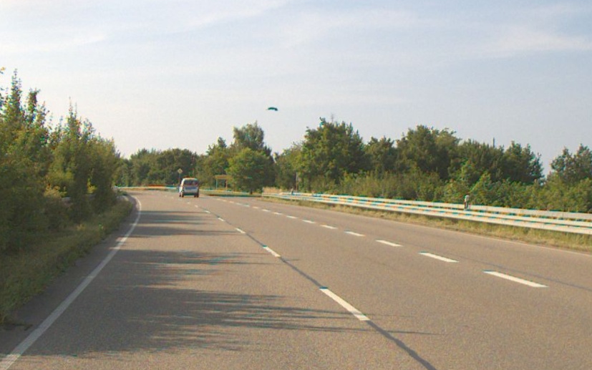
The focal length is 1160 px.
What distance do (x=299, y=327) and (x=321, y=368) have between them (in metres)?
2.90

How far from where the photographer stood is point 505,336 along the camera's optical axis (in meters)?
12.5

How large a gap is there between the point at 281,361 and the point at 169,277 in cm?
924

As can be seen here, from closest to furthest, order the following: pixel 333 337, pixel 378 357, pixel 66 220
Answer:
pixel 378 357, pixel 333 337, pixel 66 220

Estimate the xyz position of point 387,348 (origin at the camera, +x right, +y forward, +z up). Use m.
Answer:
(0.89, 11.38, -1.52)

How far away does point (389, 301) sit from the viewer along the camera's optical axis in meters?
16.0

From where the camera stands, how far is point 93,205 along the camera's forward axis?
147ft

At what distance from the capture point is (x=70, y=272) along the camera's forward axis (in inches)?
787

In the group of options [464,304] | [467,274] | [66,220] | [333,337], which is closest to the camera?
[333,337]

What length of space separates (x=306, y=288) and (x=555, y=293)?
381 cm

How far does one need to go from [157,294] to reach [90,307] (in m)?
2.18

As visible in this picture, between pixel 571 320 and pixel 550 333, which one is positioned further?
pixel 571 320

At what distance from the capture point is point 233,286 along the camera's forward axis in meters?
17.8

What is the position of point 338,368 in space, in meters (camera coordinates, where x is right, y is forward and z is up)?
(0.36, 10.06, -1.52)

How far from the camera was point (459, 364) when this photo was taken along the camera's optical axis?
10474 millimetres

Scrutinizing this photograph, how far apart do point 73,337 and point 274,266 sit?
35.6ft

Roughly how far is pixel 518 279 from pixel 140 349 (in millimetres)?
11064

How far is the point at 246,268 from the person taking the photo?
861 inches

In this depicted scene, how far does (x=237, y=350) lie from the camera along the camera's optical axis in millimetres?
10954

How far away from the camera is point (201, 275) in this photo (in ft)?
64.9

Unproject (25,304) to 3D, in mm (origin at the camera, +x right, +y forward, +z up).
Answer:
(-3398, 14369, -1437)

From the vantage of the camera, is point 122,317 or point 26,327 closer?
point 26,327

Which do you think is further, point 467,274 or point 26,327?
point 467,274
